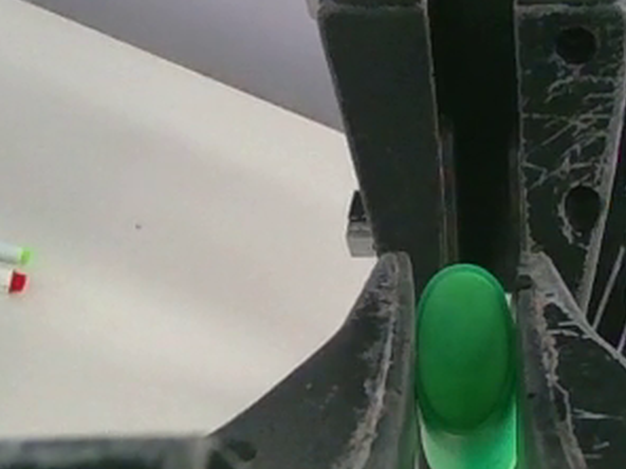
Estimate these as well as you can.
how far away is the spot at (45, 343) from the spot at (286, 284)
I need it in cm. About 14.1 centimeters.
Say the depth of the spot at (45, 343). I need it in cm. About 50.1 centimeters.
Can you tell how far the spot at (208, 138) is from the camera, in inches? About 24.9 inches.
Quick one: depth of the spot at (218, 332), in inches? About 21.1 inches.
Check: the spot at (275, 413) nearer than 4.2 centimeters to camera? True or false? False.
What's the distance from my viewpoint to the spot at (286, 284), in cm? About 57.3 centimeters.
